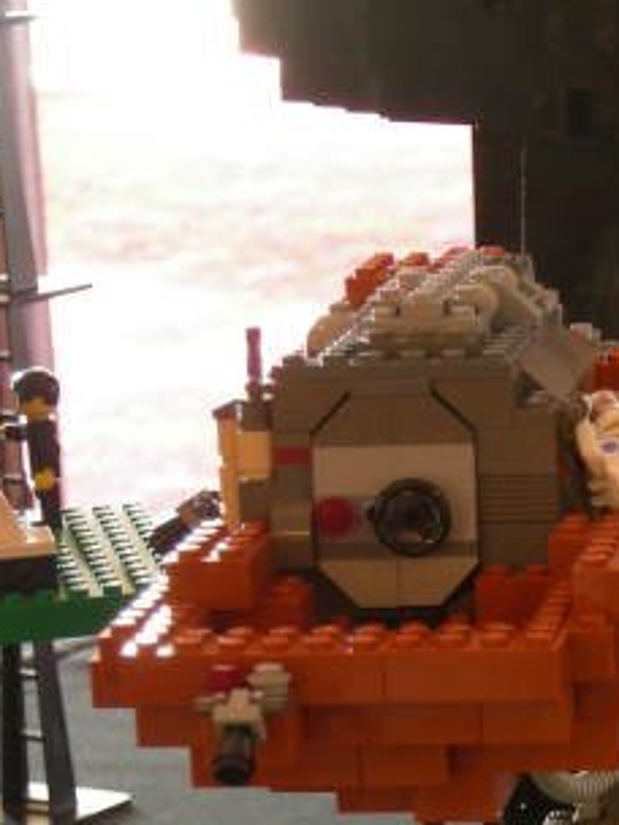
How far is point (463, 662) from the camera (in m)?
0.674
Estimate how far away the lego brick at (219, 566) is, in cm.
72.7
